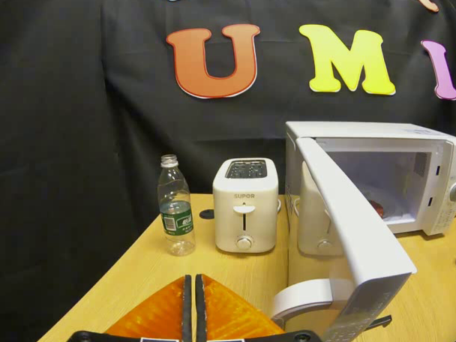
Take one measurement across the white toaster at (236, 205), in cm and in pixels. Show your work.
True span: about 10.8 cm
Opposite edges: (214, 205), (277, 205)
Apparent span = 277 - 214 = 63 px
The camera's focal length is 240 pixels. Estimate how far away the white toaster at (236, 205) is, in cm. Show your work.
Depth = focal length * true span / apparent span = 240 * 10.8 / 63 = 41.1 cm
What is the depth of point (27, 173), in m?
0.54
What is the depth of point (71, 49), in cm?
58.2
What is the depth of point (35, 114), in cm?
53.7
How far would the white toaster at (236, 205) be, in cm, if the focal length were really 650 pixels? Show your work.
Depth = focal length * true span / apparent span = 650 * 10.8 / 63 = 111.4 cm
